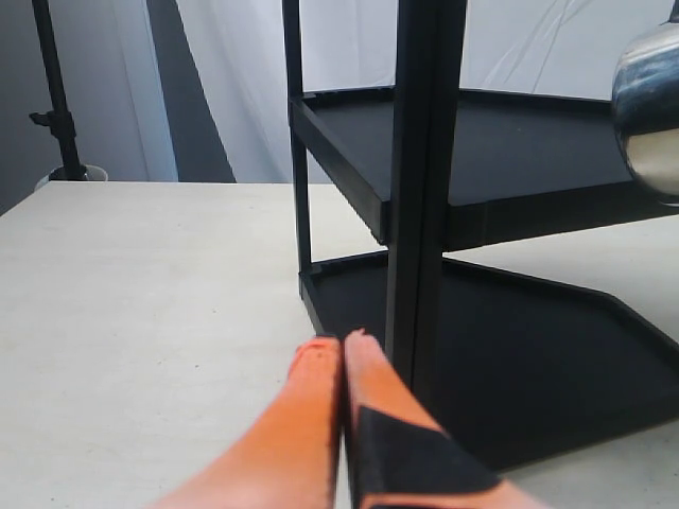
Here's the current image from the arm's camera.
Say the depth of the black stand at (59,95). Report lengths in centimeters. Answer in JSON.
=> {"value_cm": 80.4}
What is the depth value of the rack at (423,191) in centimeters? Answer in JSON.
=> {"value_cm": 21.9}
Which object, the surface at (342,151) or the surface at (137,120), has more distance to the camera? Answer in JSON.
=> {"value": "surface at (137,120)"}
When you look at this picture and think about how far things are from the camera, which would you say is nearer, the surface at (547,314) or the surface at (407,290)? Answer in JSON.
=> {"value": "surface at (407,290)"}
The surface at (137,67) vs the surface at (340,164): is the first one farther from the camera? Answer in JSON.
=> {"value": true}
